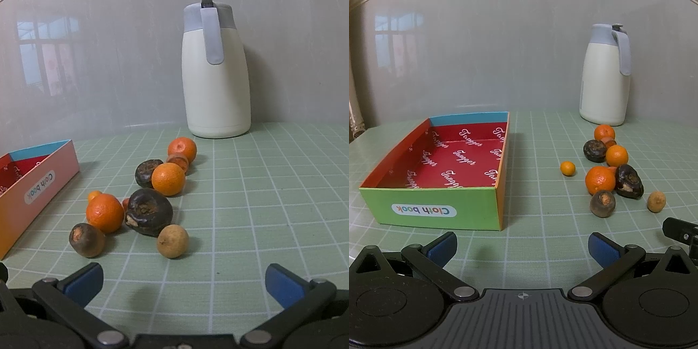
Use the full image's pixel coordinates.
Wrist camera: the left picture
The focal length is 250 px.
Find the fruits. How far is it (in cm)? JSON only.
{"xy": [150, 212], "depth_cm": 22.0}
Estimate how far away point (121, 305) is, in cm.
16.2
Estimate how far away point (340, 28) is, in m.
0.365
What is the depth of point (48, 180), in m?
0.309
